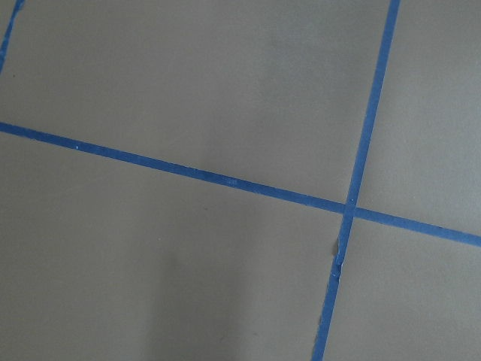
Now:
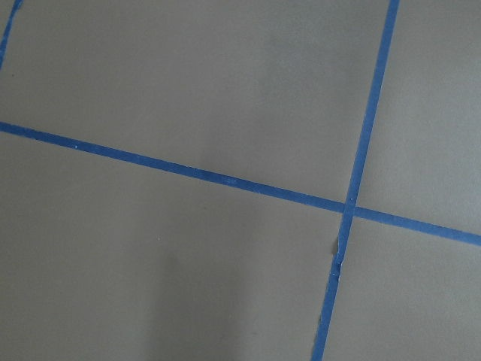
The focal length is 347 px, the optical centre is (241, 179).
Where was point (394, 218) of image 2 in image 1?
[395, 219]
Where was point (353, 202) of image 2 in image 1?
[354, 203]
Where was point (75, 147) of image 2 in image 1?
[76, 147]
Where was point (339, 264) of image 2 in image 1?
[339, 265]
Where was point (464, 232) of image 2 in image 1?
[464, 232]
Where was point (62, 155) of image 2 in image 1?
[62, 155]
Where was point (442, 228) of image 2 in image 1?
[442, 229]
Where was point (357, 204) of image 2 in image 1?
[357, 205]
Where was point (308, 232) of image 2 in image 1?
[308, 232]
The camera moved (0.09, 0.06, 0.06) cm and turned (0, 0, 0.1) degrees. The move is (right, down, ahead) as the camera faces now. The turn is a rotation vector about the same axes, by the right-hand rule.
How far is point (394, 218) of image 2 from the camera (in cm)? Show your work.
In image 1: (395, 219)
Lens distortion: small
Without the rotation = (395, 219) rotated by (0, 0, -0.1) degrees = (395, 219)
Parallax in x = 395 - 394 = 1 px, too small to triangulate
Depth ~ 34.3 cm
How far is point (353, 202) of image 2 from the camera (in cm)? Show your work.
In image 1: (354, 203)
Lens distortion: small
Without the rotation = (354, 203) rotated by (0, 0, -0.1) degrees = (354, 203)
Parallax in x = 354 - 353 = 1 px, too small to triangulate
Depth ~ 34.7 cm
